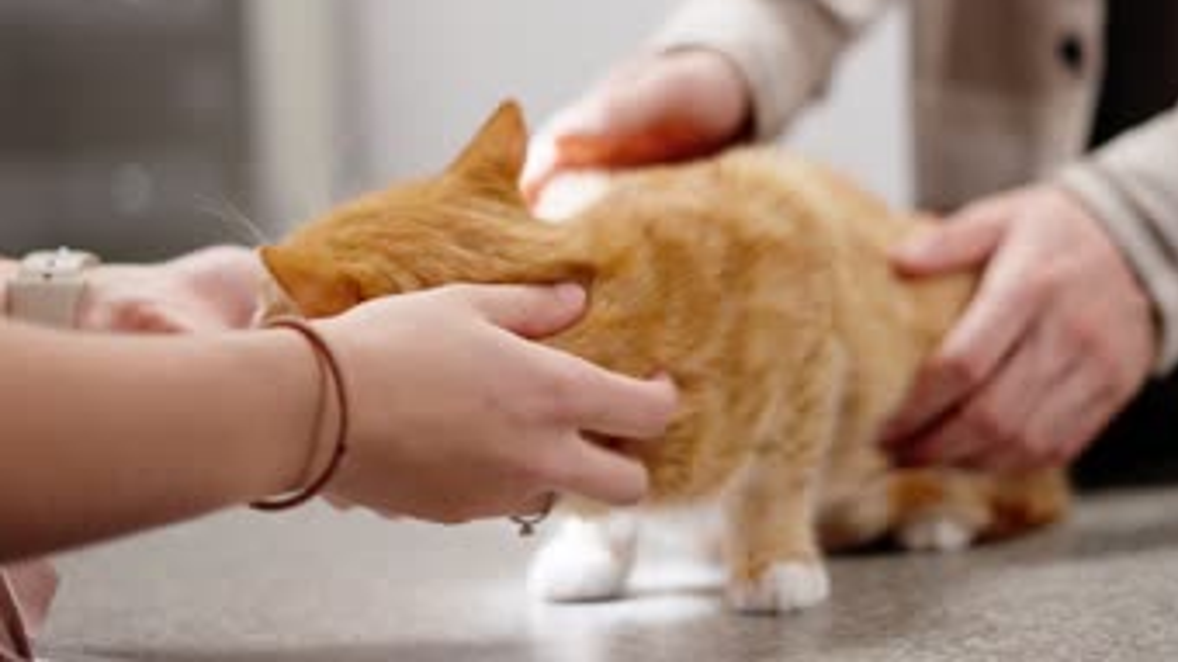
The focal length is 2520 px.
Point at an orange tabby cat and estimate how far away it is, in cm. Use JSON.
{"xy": [715, 327], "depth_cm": 116.1}
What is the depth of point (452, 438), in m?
0.961
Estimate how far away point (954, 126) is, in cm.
164.4
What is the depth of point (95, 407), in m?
0.870
